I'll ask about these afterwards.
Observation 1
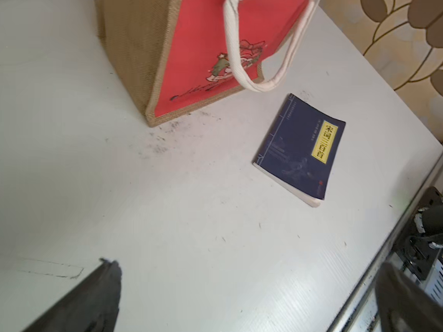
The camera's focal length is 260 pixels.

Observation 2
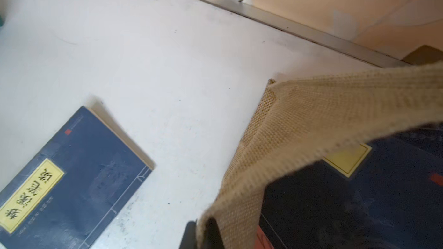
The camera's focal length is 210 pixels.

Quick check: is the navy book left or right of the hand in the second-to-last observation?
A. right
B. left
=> A.
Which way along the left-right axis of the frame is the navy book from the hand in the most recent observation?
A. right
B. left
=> B.
